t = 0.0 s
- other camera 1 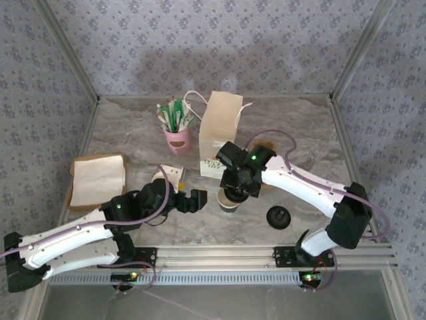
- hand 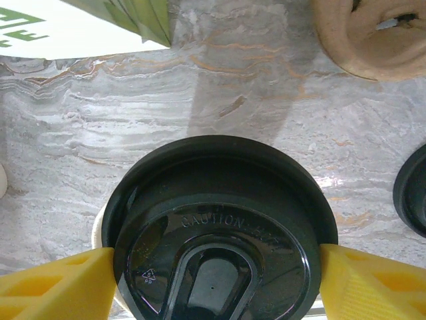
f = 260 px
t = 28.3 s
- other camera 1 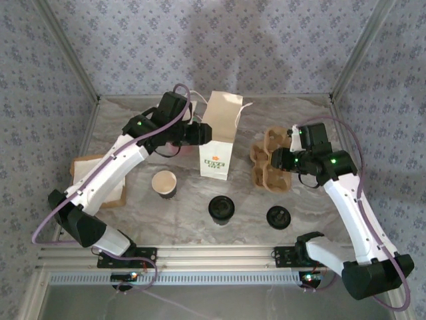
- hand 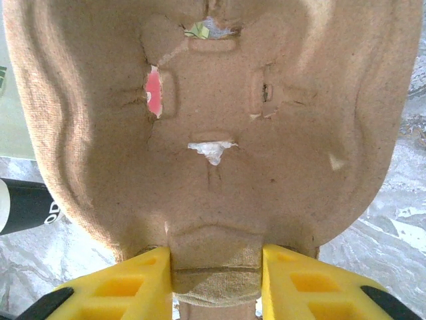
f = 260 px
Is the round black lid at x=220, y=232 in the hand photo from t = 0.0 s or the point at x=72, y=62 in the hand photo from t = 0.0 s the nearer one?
round black lid at x=220, y=232 in the hand photo from t = 0.0 s
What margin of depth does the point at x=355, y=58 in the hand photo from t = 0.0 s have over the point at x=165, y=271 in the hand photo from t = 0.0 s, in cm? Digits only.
4.3
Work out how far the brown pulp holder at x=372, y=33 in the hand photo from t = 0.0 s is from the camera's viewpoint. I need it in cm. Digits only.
16.0
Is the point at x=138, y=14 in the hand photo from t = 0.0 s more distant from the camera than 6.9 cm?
Yep
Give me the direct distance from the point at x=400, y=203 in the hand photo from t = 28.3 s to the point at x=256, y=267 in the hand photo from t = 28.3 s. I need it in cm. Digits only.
24.5
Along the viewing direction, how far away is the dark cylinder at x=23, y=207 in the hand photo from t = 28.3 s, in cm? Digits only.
35.5
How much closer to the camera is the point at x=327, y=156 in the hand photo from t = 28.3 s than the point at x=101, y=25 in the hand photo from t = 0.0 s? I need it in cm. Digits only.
2.1
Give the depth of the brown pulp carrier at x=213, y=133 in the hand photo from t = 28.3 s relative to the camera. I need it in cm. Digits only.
11.0
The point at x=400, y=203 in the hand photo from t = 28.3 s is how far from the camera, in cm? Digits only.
25.9
